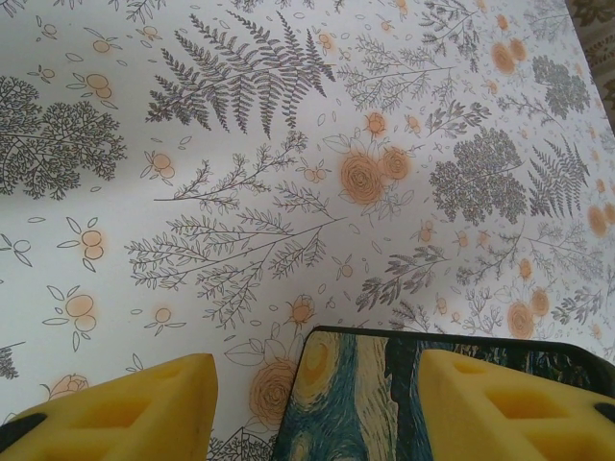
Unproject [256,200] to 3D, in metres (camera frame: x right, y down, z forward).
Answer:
(-0.038, -0.021, 0.260)

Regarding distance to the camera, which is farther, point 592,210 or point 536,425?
point 592,210

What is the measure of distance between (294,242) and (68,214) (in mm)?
138

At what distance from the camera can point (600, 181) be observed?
0.497 m

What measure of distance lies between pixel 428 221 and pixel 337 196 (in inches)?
3.72

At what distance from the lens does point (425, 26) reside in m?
0.385

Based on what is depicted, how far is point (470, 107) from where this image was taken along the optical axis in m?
0.395

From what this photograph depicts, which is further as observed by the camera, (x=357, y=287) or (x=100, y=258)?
(x=357, y=287)

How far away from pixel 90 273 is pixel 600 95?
2.439ft

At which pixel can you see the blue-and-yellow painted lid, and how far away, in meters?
[365,394], 0.179 meters

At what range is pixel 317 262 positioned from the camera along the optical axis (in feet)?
0.896

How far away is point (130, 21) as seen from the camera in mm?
242

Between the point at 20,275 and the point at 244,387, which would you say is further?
the point at 244,387

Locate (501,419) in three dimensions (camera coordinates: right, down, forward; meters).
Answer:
(0.031, 0.031, 0.060)

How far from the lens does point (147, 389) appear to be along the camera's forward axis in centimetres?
7.2

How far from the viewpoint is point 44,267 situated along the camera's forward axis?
19.6 cm

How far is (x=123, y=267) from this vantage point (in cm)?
21.3

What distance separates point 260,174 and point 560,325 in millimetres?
359
